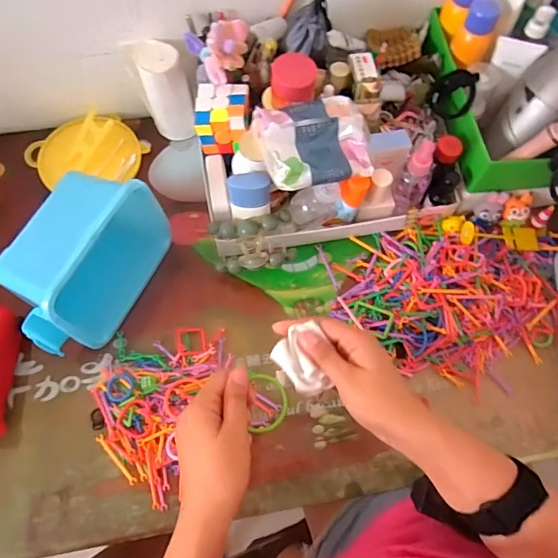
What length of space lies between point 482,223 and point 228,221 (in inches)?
12.37

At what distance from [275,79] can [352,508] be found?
45.6 centimetres

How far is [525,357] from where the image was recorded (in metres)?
0.54

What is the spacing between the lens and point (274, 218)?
531mm

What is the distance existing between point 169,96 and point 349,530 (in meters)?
0.53

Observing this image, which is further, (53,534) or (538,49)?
(538,49)

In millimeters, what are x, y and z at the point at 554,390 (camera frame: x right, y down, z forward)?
(310, 126, 532)

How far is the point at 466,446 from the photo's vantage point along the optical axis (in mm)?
359

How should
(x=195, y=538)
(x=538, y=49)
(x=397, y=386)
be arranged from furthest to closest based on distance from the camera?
(x=538, y=49) → (x=397, y=386) → (x=195, y=538)

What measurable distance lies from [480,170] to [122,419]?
474mm

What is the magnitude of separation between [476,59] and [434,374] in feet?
1.21

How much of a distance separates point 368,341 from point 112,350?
12.09 inches

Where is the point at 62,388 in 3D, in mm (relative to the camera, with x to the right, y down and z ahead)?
(-242, 122, 527)

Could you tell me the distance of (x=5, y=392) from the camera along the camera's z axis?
0.51 meters

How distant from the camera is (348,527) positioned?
19.30 inches

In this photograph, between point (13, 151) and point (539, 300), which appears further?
point (13, 151)

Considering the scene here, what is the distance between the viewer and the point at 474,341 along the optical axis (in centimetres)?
54.2

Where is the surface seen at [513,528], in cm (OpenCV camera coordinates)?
(17.2, 18.2, 34.6)

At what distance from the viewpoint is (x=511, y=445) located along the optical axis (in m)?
0.51

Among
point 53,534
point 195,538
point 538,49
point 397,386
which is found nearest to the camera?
point 195,538

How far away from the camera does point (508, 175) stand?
1.703 feet

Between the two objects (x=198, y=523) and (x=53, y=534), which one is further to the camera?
(x=53, y=534)

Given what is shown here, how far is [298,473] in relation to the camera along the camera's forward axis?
0.50 metres
